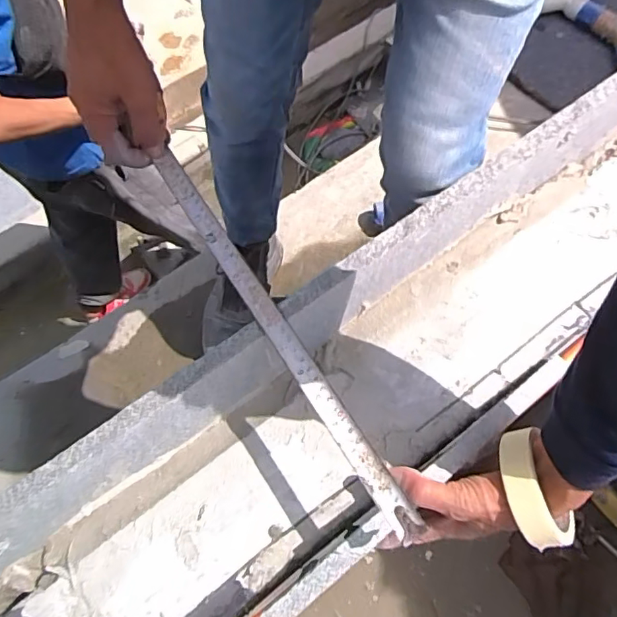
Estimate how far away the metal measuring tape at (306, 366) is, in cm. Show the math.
Endpoints: (161, 155), (408, 526)
Real span ≈ 38.4 cm
Span in pixels = √((408 - 161)² + (526 - 155)²) = 446 px
Focal length ≈ 520 px
Depth = focal length × real span / span in pixels = 520 × 38.4 / 446 = 44.8 cm
